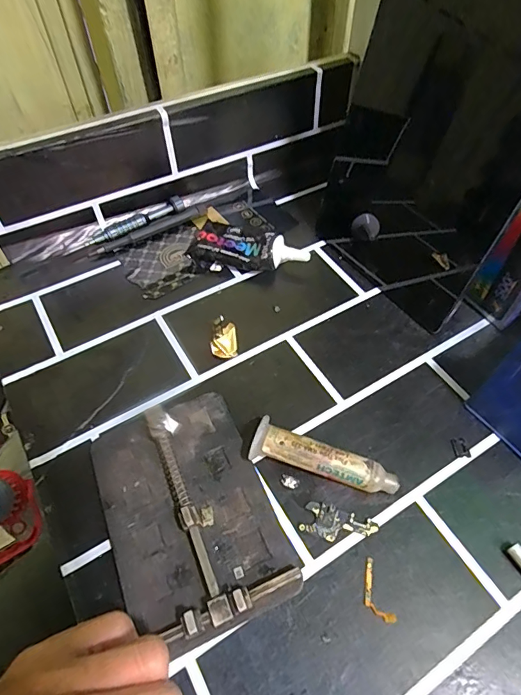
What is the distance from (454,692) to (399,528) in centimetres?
7.6

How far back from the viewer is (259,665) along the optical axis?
224 millimetres

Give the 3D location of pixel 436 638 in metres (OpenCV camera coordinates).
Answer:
(0.089, 0.147, 0.228)

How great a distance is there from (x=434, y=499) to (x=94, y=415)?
222 mm

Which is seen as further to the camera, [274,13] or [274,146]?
[274,13]

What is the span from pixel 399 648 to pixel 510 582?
0.07 m

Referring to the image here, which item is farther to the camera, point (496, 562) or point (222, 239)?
point (222, 239)

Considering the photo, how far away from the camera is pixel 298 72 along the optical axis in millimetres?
400

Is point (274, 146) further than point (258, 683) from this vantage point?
Yes

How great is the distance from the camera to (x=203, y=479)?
272 mm

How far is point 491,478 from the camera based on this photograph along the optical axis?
0.27 metres

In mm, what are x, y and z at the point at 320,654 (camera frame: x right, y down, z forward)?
(30, 153, 225)

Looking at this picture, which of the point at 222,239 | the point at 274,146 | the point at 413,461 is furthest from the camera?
the point at 274,146

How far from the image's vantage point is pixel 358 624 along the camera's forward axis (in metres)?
0.23

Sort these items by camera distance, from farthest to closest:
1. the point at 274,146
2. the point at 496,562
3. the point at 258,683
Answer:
the point at 274,146, the point at 496,562, the point at 258,683

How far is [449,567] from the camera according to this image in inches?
9.72

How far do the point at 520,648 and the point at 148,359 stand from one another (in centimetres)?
27.6

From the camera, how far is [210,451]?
280mm

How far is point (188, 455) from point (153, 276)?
0.16 metres

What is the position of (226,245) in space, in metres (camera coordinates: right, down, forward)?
(-0.029, -0.086, 0.376)

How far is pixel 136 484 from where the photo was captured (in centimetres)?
27.0

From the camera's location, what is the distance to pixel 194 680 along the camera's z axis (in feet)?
0.73

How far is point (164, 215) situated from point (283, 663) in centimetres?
34.6
